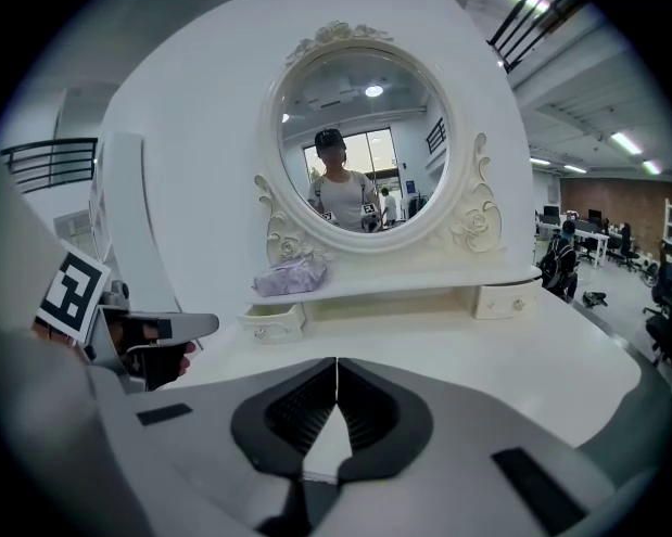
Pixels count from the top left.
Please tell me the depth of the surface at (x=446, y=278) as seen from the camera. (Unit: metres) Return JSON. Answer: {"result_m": 0.296}
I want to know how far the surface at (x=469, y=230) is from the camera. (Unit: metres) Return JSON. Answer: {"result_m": 0.335}
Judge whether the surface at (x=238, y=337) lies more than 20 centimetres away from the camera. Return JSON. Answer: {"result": true}
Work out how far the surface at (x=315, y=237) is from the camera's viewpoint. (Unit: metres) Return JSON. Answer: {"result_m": 0.425}
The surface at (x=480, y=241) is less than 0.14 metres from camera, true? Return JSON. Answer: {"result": false}
